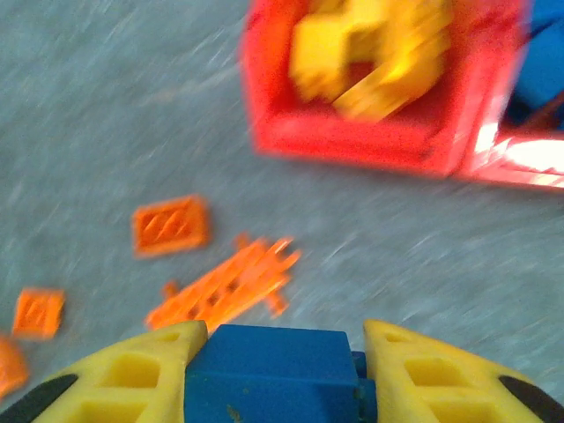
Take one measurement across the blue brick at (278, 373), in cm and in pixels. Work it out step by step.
Actual span ~ 3.6 cm
Opposite edges: (186, 373), (357, 373)
Span in pixels = 357 - 186 = 171 px
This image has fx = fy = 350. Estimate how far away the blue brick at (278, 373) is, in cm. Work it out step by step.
Depth = focal length * actual span / span in pixels = 350 * 3.6 / 171 = 7.4 cm
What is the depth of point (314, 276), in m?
0.229
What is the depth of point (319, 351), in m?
0.082
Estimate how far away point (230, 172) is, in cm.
25.8
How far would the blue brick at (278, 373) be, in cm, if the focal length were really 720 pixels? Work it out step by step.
Depth = focal length * actual span / span in pixels = 720 * 3.6 / 171 = 15.2 cm
